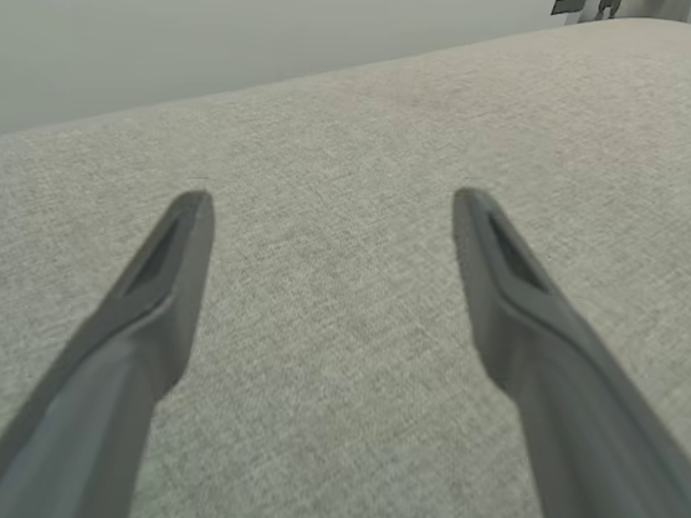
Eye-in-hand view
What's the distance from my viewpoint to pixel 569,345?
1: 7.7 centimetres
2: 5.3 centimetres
1: 7.7 centimetres

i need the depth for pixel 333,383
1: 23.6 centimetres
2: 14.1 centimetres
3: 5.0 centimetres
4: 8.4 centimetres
2: 14.1 centimetres

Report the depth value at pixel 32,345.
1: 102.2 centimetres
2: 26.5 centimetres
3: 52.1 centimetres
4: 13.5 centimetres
4: 13.5 centimetres

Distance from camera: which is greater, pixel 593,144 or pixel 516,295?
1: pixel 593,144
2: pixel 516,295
1: pixel 593,144

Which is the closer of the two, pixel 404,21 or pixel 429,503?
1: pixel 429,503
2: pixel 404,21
1: pixel 429,503

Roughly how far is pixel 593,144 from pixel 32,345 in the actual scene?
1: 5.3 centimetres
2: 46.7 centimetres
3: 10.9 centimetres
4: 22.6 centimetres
4: 22.6 centimetres

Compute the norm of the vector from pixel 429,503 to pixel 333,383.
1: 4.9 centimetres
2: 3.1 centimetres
2: 3.1 centimetres

